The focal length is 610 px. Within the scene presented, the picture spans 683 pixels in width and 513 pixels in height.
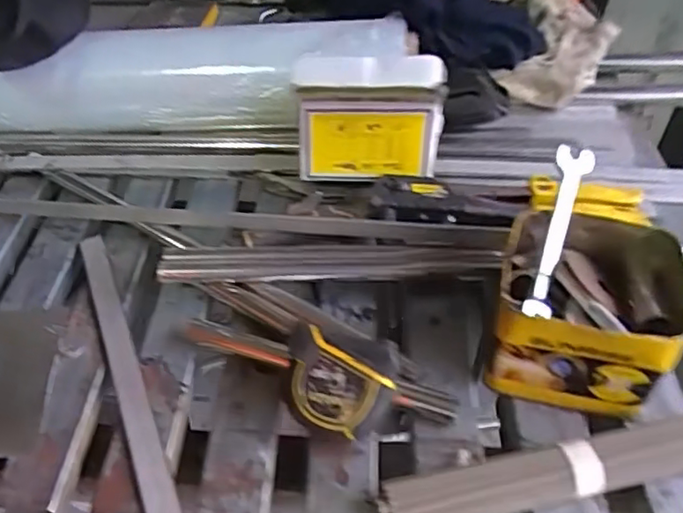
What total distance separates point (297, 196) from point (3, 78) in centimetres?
37.2

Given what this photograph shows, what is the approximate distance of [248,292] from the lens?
533 millimetres

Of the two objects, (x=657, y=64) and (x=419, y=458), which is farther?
(x=657, y=64)

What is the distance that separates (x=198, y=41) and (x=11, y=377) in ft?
1.36

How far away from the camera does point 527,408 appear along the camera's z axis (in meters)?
0.47

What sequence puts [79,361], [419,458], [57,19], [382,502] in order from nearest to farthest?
[382,502] < [419,458] < [79,361] < [57,19]

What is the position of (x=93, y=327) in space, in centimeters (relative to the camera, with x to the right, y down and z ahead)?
(-22.3, 6.3, 52.1)

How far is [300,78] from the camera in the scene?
0.50m

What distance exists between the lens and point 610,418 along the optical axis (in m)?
0.46

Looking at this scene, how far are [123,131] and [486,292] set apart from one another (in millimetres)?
450

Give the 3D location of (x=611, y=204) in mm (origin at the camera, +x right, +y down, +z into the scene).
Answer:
(249, -47, 605)

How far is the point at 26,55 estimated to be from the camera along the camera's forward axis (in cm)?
62.0

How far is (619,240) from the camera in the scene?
492 millimetres

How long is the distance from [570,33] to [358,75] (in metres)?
0.42

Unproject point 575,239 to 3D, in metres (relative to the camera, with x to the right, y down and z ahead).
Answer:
(0.180, -0.012, 0.498)

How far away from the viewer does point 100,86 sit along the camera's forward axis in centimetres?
70.0

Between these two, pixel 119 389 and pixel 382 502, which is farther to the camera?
pixel 119 389

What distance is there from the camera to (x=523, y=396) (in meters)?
0.47

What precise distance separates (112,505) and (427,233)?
34.2 cm

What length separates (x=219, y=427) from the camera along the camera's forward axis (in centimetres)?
45.0

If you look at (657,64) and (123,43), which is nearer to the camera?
(123,43)

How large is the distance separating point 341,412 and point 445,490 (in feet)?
0.28

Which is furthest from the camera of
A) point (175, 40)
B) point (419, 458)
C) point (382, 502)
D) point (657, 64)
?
point (657, 64)
